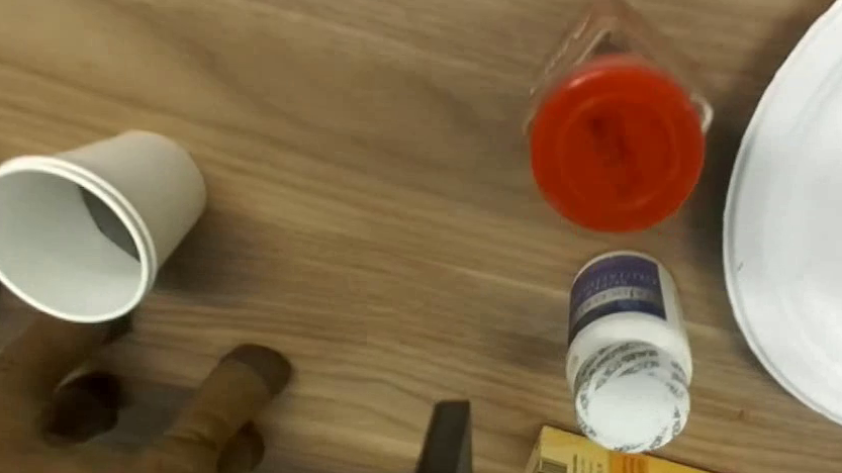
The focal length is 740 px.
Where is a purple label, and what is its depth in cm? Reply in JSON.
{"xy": [617, 288], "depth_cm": 27.9}
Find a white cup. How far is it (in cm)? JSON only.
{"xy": [170, 185], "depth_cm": 29.0}
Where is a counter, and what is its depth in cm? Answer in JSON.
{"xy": [367, 231], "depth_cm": 32.2}
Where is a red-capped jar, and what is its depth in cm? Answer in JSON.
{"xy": [617, 135], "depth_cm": 18.2}
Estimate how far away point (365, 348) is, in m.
0.35
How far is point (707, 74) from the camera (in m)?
0.28
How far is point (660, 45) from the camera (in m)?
0.27
